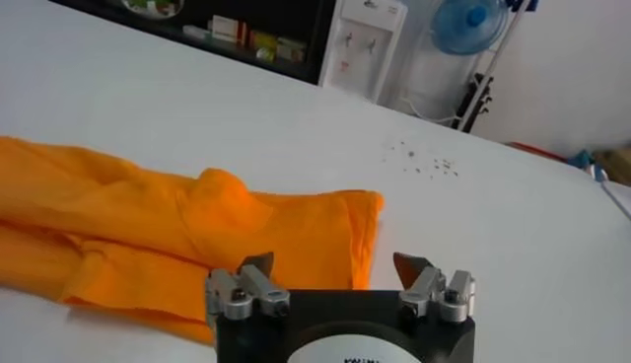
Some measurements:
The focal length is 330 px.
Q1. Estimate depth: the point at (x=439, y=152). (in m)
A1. 0.518 metres from the camera.

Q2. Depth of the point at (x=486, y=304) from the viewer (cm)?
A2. The depth is 29.6 centimetres.

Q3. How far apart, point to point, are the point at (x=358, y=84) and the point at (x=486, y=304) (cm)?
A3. 137.5 centimetres or so.

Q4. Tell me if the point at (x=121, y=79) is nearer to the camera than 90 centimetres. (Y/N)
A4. Y.

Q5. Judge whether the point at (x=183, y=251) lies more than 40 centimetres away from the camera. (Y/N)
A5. N.

